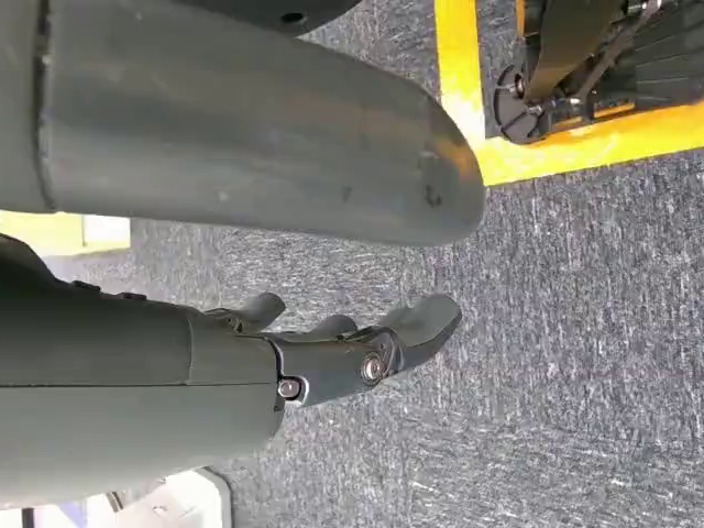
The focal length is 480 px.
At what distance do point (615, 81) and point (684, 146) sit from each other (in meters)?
0.089

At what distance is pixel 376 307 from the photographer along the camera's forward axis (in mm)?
713

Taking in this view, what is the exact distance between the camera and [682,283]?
46.6 centimetres

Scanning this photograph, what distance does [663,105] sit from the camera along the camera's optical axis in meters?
0.454

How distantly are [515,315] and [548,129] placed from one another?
0.214 meters

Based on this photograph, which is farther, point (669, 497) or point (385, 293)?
point (385, 293)

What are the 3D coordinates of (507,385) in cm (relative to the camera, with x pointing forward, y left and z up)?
(58.5, -18.8, -14.8)

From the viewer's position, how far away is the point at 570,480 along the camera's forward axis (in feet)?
1.772

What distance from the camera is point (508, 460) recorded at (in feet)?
1.926

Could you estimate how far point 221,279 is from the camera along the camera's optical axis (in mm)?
969

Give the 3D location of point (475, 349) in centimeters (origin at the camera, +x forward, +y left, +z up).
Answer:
(61.1, -15.6, -10.8)

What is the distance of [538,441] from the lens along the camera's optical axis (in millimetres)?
563

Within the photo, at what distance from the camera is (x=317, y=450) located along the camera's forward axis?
79.8cm

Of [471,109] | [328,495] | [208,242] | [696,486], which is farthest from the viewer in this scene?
[208,242]

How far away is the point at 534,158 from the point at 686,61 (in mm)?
159

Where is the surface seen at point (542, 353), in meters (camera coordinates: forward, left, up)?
(0.556, -0.219, -0.103)

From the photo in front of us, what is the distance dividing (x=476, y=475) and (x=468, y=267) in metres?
0.267

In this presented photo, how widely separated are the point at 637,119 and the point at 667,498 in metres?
0.379

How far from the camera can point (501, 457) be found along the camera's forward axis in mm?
592

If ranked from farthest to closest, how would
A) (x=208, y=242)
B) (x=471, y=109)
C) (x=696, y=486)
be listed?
(x=208, y=242), (x=471, y=109), (x=696, y=486)

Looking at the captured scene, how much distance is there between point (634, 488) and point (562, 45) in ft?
1.452

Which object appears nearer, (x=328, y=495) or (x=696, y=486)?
(x=696, y=486)

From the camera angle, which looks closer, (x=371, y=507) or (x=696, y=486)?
(x=696, y=486)
